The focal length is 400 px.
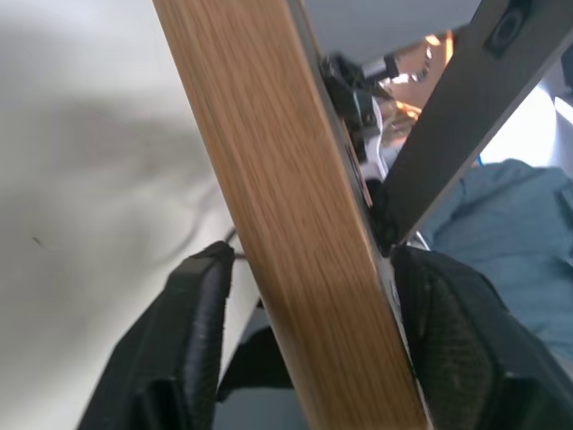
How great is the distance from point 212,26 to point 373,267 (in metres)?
0.067

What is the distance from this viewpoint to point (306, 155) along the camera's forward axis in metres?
0.091

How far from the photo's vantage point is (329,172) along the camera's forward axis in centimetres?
9.0

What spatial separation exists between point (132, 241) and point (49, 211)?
2.68 inches

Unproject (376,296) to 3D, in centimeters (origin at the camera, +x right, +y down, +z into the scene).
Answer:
(2.0, 1.8, 8.8)

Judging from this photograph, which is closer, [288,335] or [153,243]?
[288,335]

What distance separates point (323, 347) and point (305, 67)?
6.4 centimetres

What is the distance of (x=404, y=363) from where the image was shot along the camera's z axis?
88 mm

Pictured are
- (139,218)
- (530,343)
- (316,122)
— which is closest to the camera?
(530,343)

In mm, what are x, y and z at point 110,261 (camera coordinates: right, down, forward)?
(-107, 28, 238)

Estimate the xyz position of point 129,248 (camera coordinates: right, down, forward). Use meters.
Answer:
(-0.104, 0.022, 0.259)

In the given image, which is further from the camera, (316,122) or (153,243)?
(153,243)

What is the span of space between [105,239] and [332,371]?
0.193 meters

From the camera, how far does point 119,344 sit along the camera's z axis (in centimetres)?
6.7

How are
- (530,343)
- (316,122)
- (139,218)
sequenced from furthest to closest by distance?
(139,218), (316,122), (530,343)

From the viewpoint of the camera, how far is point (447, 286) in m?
0.074

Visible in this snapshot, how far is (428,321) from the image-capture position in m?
0.080

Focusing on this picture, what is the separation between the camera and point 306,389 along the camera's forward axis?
0.092m

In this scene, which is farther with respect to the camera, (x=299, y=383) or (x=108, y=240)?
(x=108, y=240)

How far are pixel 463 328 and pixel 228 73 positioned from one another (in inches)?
2.89

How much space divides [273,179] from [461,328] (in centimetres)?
5.0

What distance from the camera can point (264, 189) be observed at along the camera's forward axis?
93 millimetres

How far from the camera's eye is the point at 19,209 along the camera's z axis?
184 millimetres
